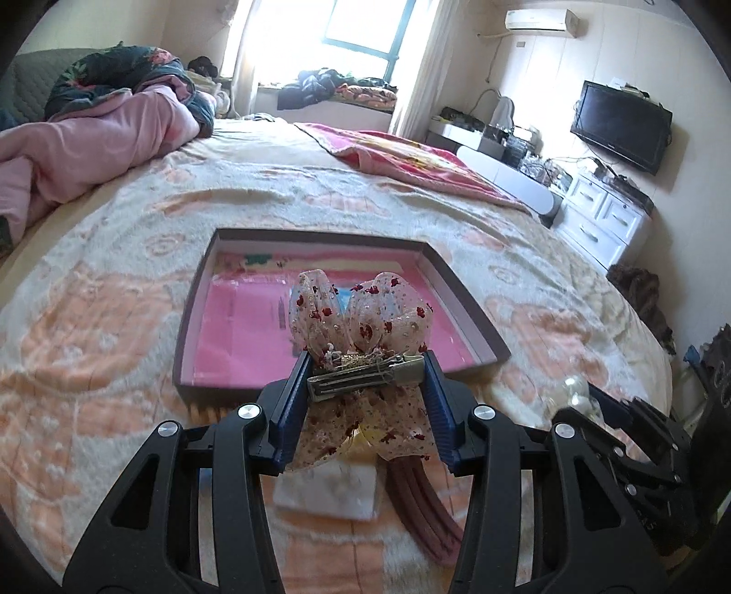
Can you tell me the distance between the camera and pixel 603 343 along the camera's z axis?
39.4 centimetres

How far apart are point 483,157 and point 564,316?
2.030 metres

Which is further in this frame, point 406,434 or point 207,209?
point 207,209

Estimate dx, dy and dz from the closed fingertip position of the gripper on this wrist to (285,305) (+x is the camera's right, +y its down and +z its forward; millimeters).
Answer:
(-83, -19, 158)

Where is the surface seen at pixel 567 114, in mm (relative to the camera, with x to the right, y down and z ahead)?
(1603, -1399, 1454)

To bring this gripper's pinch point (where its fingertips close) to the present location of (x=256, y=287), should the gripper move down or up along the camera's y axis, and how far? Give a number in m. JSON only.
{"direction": "up", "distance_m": 0.039}

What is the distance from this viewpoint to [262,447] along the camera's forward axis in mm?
63

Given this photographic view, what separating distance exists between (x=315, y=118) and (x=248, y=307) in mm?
2695

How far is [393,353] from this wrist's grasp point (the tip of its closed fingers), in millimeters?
25

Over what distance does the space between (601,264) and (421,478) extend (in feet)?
5.440

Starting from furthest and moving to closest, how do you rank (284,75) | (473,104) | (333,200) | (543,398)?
1. (473,104)
2. (284,75)
3. (333,200)
4. (543,398)

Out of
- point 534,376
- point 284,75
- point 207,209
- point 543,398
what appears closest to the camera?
point 543,398

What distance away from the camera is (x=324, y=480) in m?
0.158

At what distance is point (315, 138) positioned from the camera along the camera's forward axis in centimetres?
109.1

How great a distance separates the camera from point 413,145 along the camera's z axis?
1564 millimetres

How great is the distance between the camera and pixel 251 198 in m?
0.480

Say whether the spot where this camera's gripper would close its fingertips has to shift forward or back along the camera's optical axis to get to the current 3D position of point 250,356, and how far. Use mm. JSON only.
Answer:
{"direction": "forward", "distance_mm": 98}

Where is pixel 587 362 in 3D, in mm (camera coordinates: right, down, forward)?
(354, 113, 332)

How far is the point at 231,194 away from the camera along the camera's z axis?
18.47 inches

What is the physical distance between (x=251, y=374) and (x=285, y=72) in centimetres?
312.2

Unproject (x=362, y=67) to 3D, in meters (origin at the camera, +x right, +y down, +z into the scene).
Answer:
(-0.018, -2.606, 2.518)

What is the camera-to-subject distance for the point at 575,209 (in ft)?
4.338

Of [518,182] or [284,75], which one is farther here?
[284,75]

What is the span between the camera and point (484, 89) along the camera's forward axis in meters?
2.296

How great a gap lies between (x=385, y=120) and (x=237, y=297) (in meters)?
2.895

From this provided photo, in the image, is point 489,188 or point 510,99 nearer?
point 489,188

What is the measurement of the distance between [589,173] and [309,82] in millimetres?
2477
